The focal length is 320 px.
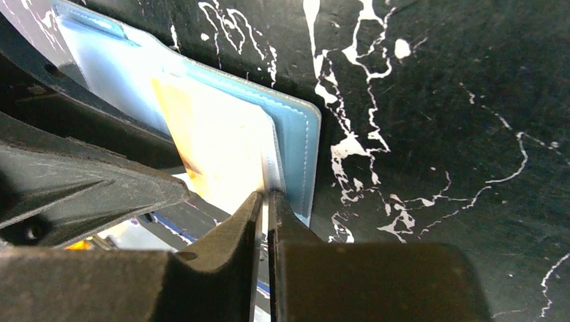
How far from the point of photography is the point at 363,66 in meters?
0.087

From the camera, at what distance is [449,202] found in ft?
0.324

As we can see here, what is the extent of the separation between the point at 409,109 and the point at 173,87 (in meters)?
0.095

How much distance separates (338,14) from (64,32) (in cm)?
15.8

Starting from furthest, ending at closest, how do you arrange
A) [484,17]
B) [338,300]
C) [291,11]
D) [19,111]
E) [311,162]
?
[19,111] → [311,162] → [291,11] → [484,17] → [338,300]

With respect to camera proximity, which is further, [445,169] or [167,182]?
[167,182]

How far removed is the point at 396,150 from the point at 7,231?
0.542 feet

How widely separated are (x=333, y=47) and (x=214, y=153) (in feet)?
0.261

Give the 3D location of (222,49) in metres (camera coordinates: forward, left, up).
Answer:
(0.115, 0.023, 0.041)

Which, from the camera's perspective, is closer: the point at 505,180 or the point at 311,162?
the point at 505,180

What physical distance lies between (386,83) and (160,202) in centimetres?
12.1

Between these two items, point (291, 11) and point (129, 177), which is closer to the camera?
point (291, 11)

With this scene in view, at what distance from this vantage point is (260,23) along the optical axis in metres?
0.098

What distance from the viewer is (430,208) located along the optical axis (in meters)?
0.105

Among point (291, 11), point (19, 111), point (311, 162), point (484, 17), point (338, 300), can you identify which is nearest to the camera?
point (338, 300)

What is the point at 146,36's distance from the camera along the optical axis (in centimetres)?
13.2

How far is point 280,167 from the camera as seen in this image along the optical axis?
0.428ft

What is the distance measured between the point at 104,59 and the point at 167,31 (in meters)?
0.056

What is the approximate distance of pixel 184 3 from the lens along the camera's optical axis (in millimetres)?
112

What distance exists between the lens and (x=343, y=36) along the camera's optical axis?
0.085 metres

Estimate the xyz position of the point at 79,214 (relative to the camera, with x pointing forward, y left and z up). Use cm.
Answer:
(15.1, 10.0, -2.6)

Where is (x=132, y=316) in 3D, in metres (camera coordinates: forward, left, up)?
(0.029, 0.014, -0.014)

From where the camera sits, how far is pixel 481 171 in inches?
3.39
